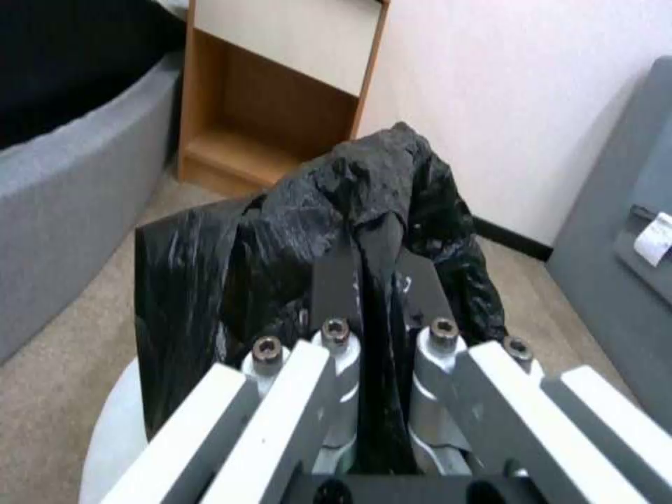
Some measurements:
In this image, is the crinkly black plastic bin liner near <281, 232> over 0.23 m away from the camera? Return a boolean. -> False
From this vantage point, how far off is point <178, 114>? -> 82.0 cm
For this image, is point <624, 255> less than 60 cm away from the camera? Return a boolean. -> False
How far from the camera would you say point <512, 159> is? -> 115.7 cm
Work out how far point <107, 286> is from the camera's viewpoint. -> 57.8 cm
